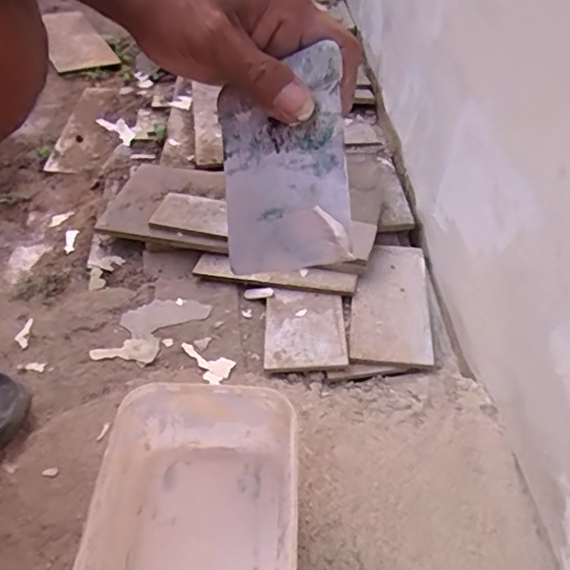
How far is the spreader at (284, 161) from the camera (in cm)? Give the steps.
Edge pixels: (286, 57), (303, 268)
True size ≈ 10.9 cm
Apparent size = √((303 - 286)² + (268 - 57)²) = 212 px
Focal length ≈ 580 px
Distance from the camera = focal length × true size / apparent size = 580 × 10.9 / 212 = 29.8 cm
